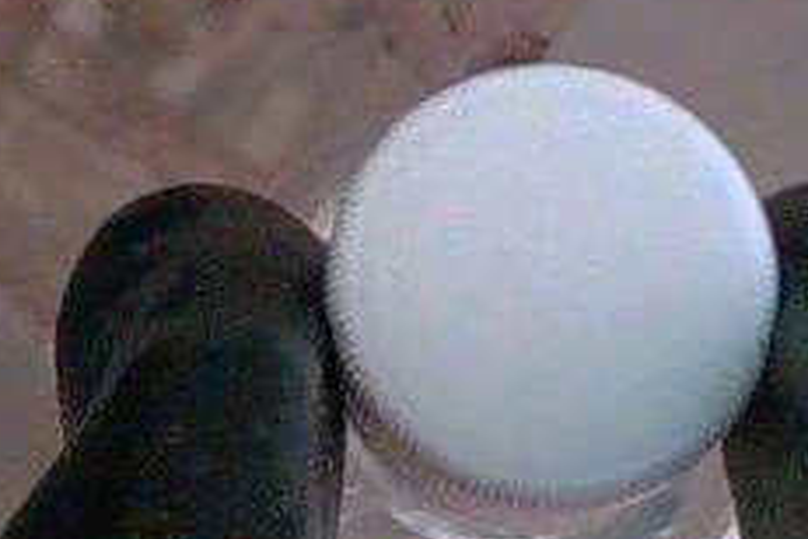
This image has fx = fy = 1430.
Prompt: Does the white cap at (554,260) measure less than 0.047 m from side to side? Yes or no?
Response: Yes.

